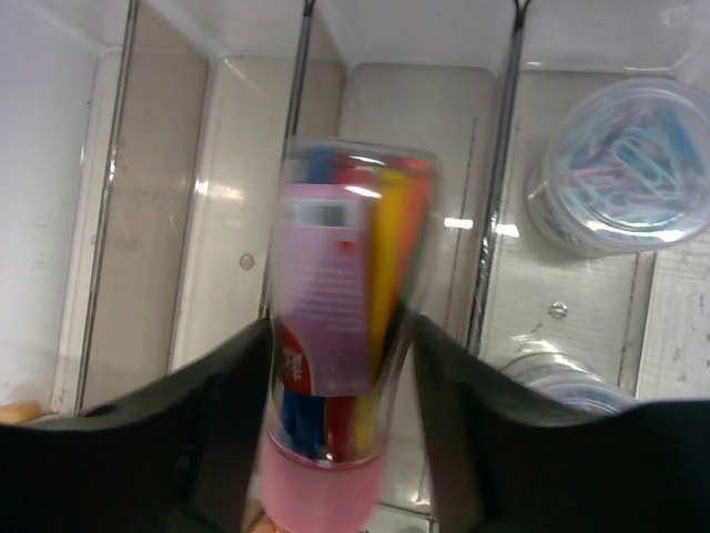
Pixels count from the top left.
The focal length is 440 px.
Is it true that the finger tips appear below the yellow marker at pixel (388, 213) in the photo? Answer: Yes.
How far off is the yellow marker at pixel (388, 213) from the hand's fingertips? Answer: Around 51 millimeters to the yellow marker at pixel (388, 213).
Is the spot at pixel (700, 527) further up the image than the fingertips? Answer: No.
